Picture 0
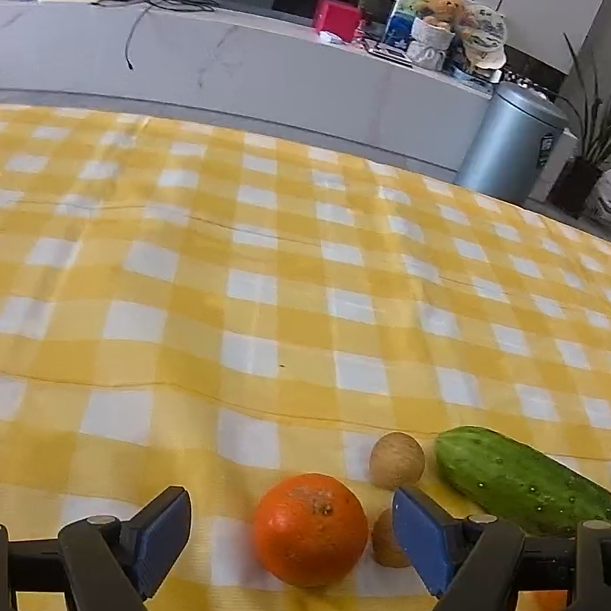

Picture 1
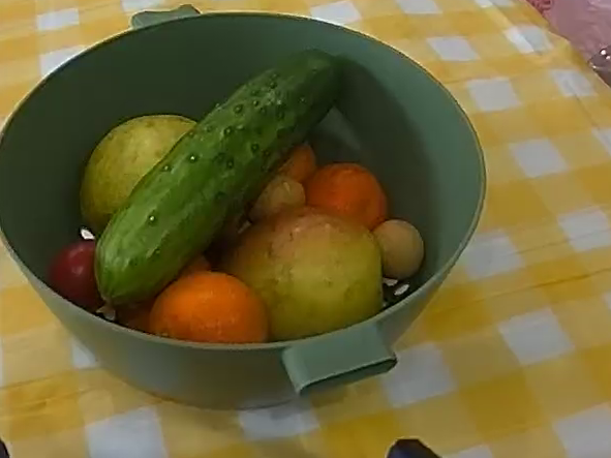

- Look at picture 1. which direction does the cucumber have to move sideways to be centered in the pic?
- right
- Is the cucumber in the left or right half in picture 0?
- right
